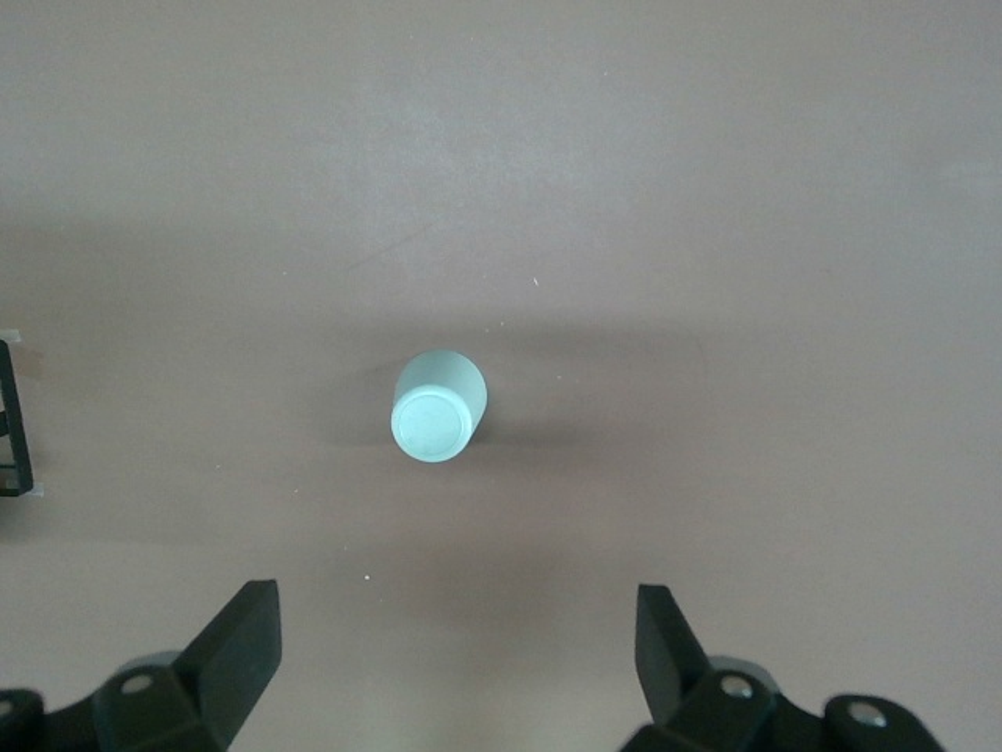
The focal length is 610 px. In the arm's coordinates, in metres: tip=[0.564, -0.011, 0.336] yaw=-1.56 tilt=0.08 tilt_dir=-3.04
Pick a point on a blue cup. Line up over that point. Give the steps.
Blue cup: pixel (440, 400)
Going straight down, the gripper lands at: (484, 369)
Offset right in the image ≈ -0.029 m
Offset up in the image ≈ -0.005 m
Image right, in the arm's axes = (cos(yaw), sin(yaw)) = (cos(-1.56), sin(-1.56)) = (0.011, -1.000)
Image up, in the arm's axes = (-sin(yaw), cos(yaw)) = (1.000, 0.011)
Move = offset right × image right + offset up × image up = -0.029 × (0.011, -1.000) + (-0.005) × (1.000, 0.011) = (-0.005, 0.029) m
Target = tip + move = (0.564, -0.011) + (-0.005, 0.029) = (0.559, 0.018) m
Length of the move = √((-0.005)² + 0.029²) = 0.029 m
Lined up already (within 0.02 m)? 0.029 ≥ 0.02, so no
